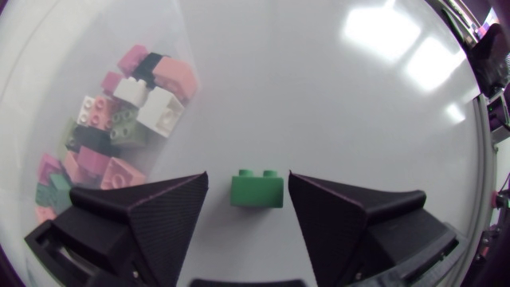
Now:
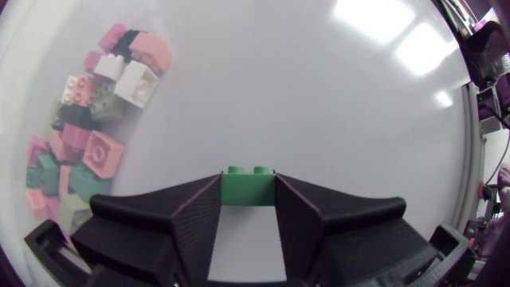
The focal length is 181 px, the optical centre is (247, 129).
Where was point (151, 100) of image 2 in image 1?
[176, 128]
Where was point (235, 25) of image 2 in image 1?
[260, 52]
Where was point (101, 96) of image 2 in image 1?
[121, 121]
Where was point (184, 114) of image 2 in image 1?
[212, 145]
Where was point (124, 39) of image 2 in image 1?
[146, 62]
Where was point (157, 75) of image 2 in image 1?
[182, 103]
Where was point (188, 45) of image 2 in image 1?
[213, 73]
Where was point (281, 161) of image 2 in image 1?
hidden
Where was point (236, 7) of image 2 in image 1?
[259, 33]
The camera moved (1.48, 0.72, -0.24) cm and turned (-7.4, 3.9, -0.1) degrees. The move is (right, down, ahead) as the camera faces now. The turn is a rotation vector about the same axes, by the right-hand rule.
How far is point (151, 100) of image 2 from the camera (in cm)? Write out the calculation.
Same point in image 1: (176, 128)
Lens distortion: too large to triangulate
Estimated depth ≈ 15.0 cm
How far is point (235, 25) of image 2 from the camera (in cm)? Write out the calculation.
Same point in image 1: (260, 52)
Lens distortion: too large to triangulate
Estimated depth ≈ 16.5 cm
